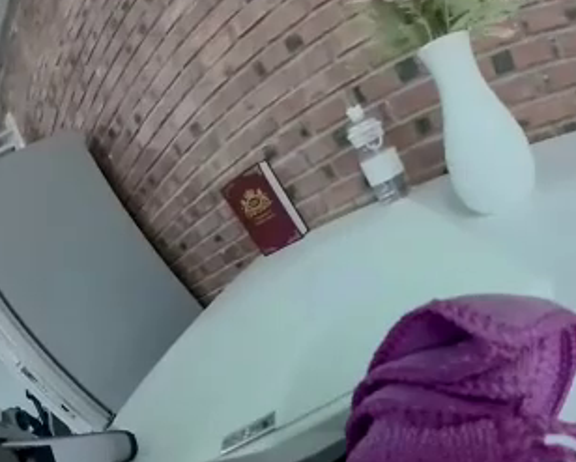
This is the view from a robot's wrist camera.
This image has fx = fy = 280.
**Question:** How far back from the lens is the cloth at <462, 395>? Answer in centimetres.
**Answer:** about 6.0 centimetres

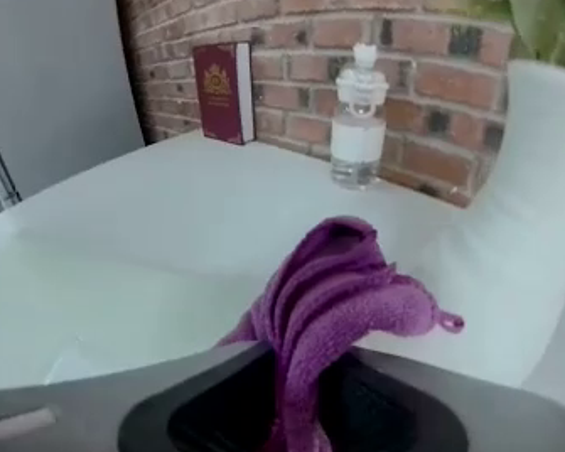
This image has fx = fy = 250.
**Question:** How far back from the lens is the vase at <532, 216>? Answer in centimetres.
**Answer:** about 7.3 centimetres

